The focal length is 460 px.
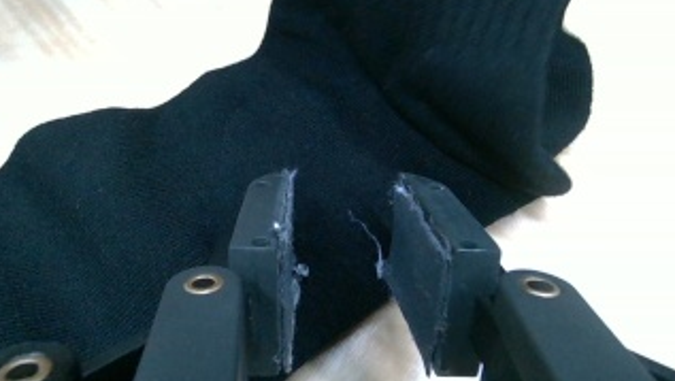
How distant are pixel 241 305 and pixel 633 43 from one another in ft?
0.53

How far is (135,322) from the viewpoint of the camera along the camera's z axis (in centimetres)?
9.1

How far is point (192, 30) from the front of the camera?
6.06 inches

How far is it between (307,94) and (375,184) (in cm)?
3.4

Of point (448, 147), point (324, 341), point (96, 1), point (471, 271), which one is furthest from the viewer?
point (96, 1)

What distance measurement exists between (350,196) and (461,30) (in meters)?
0.05

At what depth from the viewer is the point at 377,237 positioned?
0.334 feet

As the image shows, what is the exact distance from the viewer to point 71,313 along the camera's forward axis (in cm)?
9.0

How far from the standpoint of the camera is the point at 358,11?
0.12 m

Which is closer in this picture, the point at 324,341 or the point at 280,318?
the point at 280,318

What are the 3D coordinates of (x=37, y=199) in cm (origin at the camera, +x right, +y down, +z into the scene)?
(-6.8, 0.2, 10.0)

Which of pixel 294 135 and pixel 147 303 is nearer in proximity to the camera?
pixel 147 303

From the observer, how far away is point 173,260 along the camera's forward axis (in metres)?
0.10

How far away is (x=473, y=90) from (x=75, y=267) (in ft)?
0.32

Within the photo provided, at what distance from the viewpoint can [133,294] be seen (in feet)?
0.31

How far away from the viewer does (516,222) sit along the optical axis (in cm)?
11.2

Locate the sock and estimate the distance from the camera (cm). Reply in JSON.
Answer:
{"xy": [120, 199], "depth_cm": 10.1}

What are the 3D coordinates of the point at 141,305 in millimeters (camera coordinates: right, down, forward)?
(-41, 24, 93)
